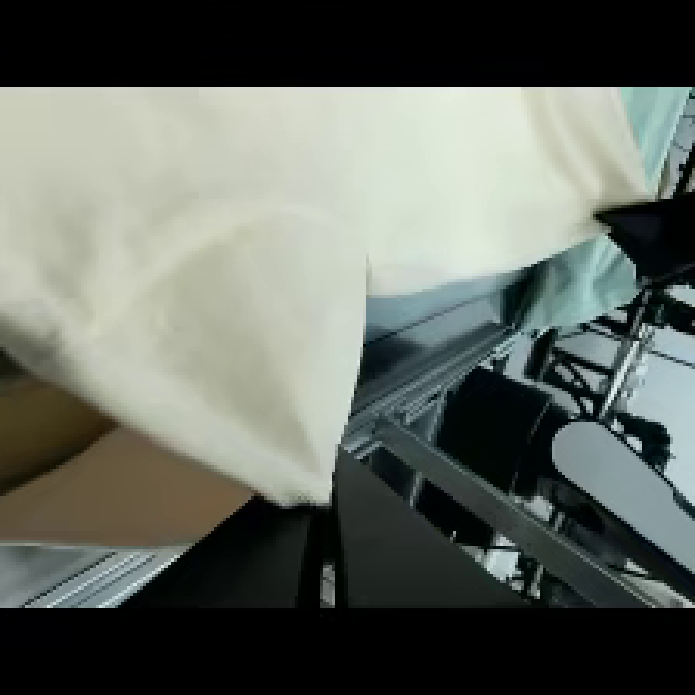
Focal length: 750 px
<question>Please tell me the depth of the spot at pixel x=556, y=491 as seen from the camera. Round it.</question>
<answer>0.60 m</answer>
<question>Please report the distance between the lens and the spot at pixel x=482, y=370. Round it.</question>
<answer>0.66 m</answer>
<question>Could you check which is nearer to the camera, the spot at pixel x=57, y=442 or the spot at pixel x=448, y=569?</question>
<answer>the spot at pixel x=448, y=569</answer>
